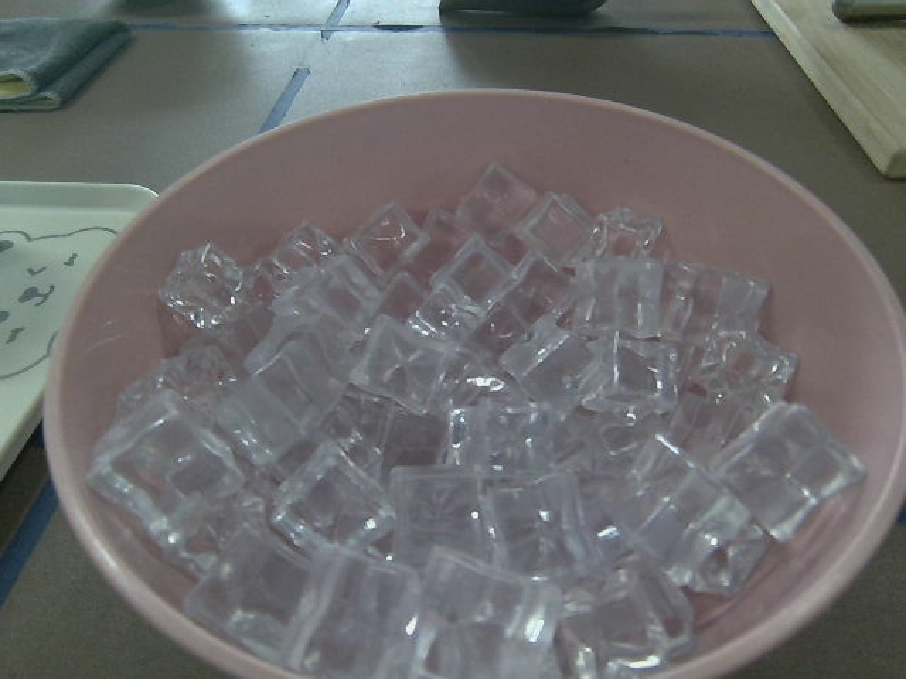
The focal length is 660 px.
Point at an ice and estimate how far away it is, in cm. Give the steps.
Location: (787, 463)
Endpoints: (746, 504), (829, 431)
Size in pixels = sqrt((829 - 746)^2 + (504 - 431)^2) = 111 px
True size ≈ 2.5 cm
Depth = focal length * true size / size in pixels = 660 * 2.5 / 111 = 14.9 cm
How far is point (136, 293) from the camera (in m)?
0.184
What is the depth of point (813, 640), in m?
0.194
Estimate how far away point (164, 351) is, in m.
0.192
